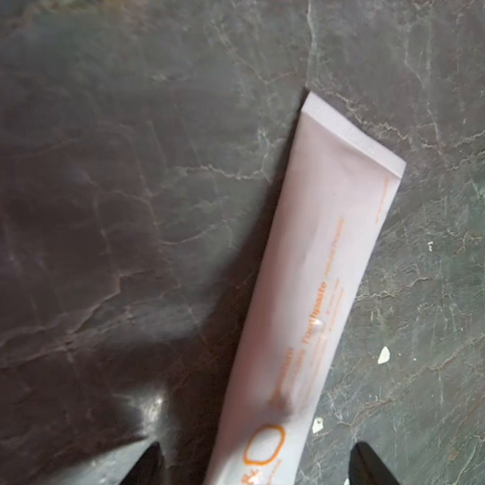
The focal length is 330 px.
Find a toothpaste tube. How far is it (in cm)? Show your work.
Position in the image: (320, 267)
Endpoints: (242, 329), (334, 356)
Apparent span = √((334 - 242)² + (356 - 329)²) = 96 px
True span ≈ 3.6 cm
Distance = focal length · true span / apparent span = 330 · 3.6 / 96 = 12.4 cm
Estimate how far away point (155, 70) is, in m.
0.093
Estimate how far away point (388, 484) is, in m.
0.077
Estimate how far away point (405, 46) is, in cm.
14.3
